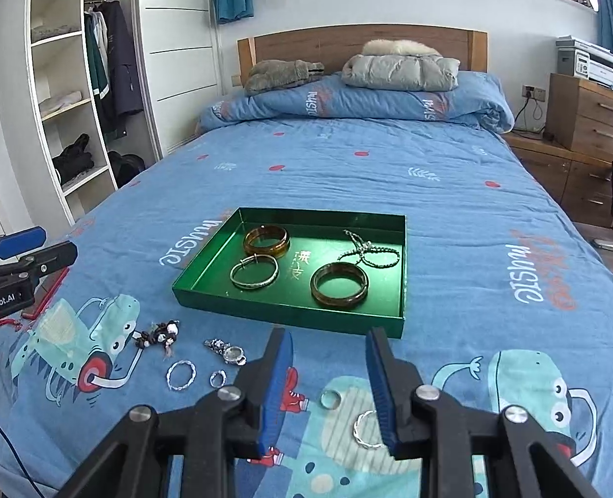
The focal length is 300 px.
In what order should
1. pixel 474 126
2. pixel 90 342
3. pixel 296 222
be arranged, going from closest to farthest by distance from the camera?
1. pixel 90 342
2. pixel 296 222
3. pixel 474 126

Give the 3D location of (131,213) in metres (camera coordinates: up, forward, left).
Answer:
(0.096, 0.706, 0.467)

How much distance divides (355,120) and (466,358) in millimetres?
1225

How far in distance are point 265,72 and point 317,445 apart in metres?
1.59

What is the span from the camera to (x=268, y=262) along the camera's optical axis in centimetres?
45.2

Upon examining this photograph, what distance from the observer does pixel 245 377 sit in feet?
0.28

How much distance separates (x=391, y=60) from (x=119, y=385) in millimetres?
1474

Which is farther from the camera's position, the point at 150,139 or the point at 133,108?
the point at 150,139

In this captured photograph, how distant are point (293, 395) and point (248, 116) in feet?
4.73

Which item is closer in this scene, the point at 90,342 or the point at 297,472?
the point at 297,472

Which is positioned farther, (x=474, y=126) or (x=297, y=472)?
(x=474, y=126)

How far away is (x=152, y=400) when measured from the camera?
28.3cm

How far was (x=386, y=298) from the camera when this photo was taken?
0.37 meters

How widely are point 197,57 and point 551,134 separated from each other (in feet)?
7.49

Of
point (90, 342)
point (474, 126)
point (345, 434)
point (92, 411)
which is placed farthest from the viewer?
point (474, 126)

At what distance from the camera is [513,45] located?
115.6 cm

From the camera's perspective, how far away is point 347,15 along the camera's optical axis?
1.41m

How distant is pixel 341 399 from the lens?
267mm

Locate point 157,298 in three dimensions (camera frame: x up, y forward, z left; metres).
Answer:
(-0.074, 0.415, 0.227)

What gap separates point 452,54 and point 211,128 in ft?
4.65

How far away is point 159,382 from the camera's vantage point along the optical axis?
302 millimetres

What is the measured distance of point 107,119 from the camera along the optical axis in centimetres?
121.5

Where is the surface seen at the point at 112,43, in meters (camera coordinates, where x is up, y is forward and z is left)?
(1.078, 1.057, 1.046)
